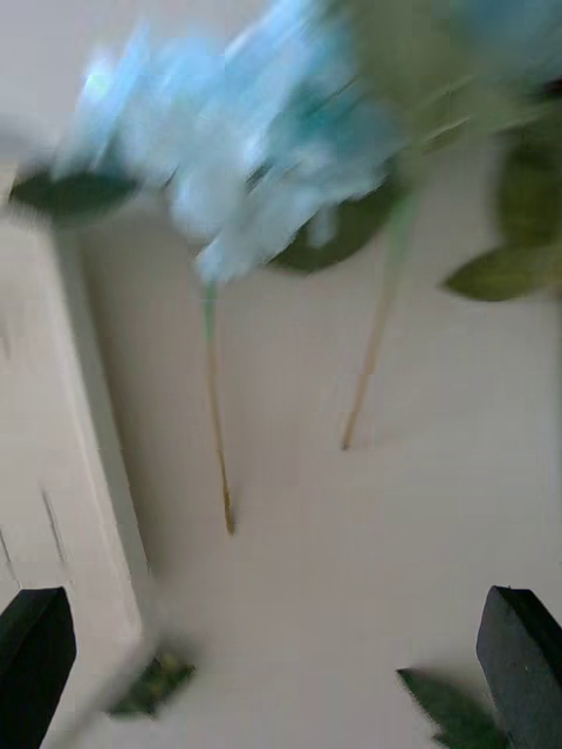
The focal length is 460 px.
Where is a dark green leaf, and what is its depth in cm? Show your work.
Location: (500, 274)
Edge pixels: (498, 248), (498, 301)
Span in the image = 301 - 248 = 53 px
True span: about 3.3 cm
Depth = focal length * true span / span in the image = 460 * 3.3 / 53 = 28.6 cm
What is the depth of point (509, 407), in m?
0.304
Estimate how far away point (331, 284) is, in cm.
30.2
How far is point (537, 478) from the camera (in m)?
0.311
